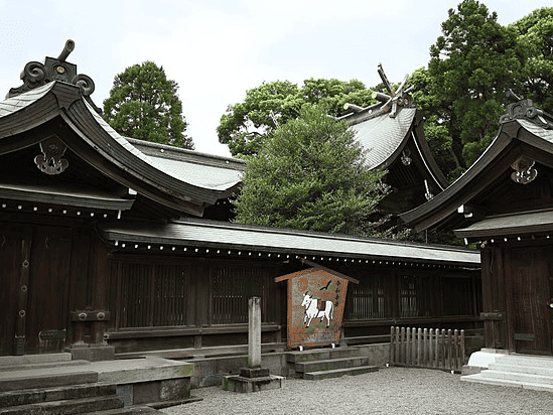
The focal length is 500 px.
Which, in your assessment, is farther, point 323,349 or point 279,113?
point 279,113

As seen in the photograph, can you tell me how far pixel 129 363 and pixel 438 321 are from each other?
10364mm

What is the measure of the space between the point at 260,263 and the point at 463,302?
833 cm

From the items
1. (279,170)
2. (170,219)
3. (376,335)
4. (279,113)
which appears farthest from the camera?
(279,113)

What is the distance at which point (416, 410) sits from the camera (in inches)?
334

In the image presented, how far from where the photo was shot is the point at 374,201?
17.5 meters

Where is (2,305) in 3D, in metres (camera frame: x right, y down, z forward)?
(-4.97, 1.78, 9.22)

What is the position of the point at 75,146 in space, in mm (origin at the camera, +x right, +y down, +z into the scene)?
(-3807, -1152, 9593)

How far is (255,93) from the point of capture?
4228 centimetres

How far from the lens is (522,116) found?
12288 millimetres

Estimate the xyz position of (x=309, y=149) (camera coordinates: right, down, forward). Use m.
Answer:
(1.18, -2.05, 17.82)

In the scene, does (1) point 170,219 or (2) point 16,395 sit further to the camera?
(1) point 170,219

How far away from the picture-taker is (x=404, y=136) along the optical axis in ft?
72.7

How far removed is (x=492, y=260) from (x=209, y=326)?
728cm

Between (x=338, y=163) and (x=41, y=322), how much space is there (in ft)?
36.7

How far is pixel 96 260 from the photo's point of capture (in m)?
10.1

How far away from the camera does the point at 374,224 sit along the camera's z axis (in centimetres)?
1850

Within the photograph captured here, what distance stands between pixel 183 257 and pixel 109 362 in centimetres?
270

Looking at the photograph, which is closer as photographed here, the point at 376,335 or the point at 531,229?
the point at 531,229

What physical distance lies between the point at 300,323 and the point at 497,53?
2068 cm

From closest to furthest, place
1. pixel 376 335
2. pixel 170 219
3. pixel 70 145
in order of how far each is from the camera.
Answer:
pixel 70 145
pixel 170 219
pixel 376 335

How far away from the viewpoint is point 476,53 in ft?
86.2

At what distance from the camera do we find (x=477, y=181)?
496 inches
